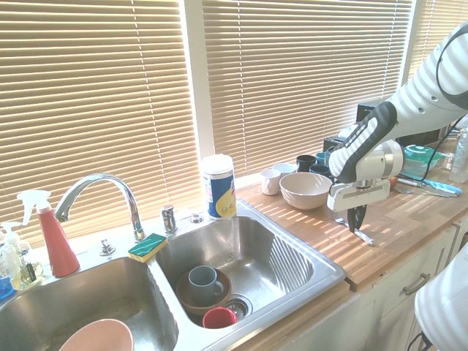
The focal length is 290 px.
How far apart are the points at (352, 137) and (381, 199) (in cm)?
33.9
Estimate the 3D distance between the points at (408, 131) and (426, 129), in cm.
2.9
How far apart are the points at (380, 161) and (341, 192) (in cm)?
16.8
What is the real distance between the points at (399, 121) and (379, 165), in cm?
17.3
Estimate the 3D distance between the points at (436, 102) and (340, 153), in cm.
23.7
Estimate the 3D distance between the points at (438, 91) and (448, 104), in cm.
2.9
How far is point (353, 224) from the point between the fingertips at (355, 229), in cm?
3.9
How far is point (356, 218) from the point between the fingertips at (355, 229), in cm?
5.4
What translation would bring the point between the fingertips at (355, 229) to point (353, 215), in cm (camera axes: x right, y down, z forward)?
-2.1, -5.2, -4.0
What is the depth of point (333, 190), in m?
0.825
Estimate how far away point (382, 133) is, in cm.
56.0
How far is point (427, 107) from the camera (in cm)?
49.2
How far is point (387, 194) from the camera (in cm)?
87.3
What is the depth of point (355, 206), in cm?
85.9
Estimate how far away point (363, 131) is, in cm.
60.1
